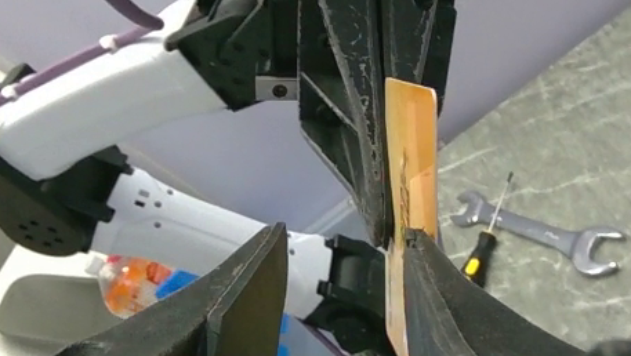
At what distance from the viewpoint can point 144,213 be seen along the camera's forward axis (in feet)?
1.613

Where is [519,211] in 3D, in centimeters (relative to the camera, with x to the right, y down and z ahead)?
(21.4, 3.5, 61.1)

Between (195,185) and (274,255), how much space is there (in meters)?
0.775

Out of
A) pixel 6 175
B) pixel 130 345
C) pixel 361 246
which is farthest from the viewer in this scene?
pixel 361 246

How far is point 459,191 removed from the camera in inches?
27.73

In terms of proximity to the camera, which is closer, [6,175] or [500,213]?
[6,175]

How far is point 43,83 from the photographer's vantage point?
41.8cm

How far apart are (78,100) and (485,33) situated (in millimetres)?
493

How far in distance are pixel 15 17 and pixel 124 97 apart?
46.4 cm

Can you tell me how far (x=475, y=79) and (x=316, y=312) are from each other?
384 millimetres

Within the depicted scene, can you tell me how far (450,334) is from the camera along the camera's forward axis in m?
0.079

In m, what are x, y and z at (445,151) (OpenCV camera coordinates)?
(0.170, -0.035, 0.771)

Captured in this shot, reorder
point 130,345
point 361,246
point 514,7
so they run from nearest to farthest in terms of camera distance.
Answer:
point 130,345, point 361,246, point 514,7

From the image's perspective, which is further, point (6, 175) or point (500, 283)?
point (500, 283)

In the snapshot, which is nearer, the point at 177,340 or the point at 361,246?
the point at 177,340

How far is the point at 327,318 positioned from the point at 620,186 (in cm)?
29.2

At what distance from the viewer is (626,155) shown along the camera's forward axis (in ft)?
1.773

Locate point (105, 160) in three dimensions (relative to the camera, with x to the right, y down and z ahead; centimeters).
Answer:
(-16.6, -1.4, 49.4)

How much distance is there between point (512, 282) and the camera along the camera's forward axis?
569 millimetres

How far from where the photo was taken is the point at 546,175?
60.8 cm

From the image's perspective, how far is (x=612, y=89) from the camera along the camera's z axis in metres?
0.597

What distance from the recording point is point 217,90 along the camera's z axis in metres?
0.362

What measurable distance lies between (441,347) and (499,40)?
0.698m
